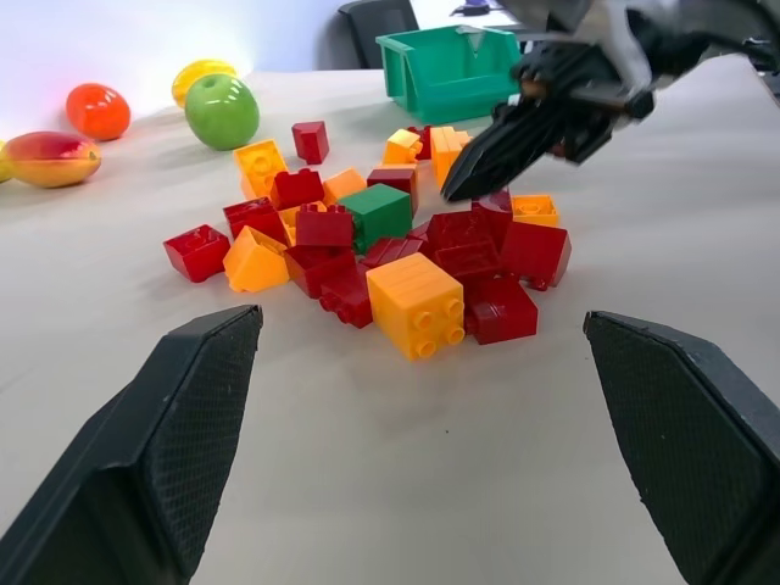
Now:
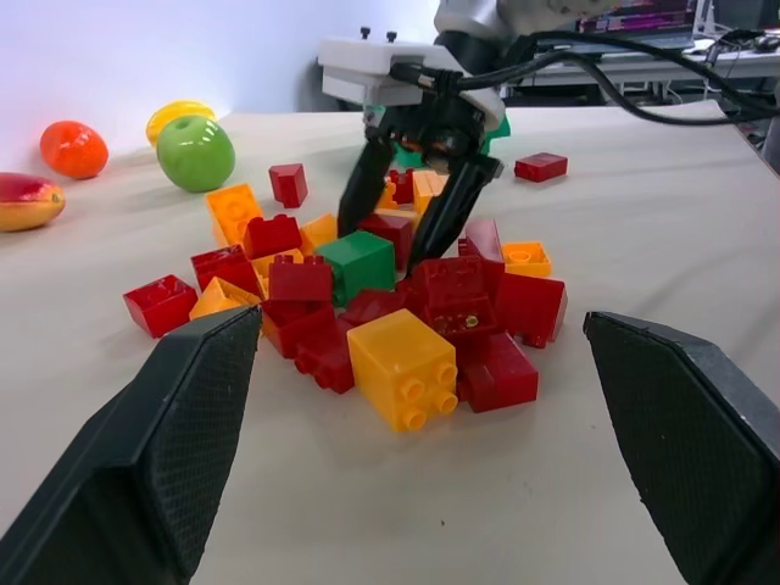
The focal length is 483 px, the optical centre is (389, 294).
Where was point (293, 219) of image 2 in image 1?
[316, 174]
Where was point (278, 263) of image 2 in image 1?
[304, 212]
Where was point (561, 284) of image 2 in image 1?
[564, 232]
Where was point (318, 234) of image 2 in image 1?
[340, 187]
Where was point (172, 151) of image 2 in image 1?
[199, 110]
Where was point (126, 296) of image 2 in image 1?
[165, 243]
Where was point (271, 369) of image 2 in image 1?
[297, 308]
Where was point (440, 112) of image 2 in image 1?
moved
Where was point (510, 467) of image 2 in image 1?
[509, 390]
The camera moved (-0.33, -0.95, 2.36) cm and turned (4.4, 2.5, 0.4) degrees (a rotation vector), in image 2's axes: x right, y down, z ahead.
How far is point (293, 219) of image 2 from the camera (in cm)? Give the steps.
Same point in image 1: (316, 174)
Lens distortion: small
Without the rotation = (316, 174) rotated by (-4.4, -2.5, -0.4) degrees = (295, 213)
Parallax in y = 213 - 219 = -6 px, too small to triangulate
Depth ≈ 31.1 cm
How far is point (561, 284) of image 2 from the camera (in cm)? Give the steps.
Same point in image 1: (564, 232)
Lens distortion: small
Without the rotation = (564, 232) rotated by (-4.4, -2.5, -0.4) degrees = (539, 269)
Parallax in x = 539 - 561 = -22 px
Pixels from centre = 539 - 389 = 150 px
Depth = (focal length · move right - pixels from centre · move ahead) / parallax = (483 · (-0.33) - 150 · 2.36) / (-22) = (-159.39 - 354) / (-22) = -513.39 / (-22) = 23.3 cm
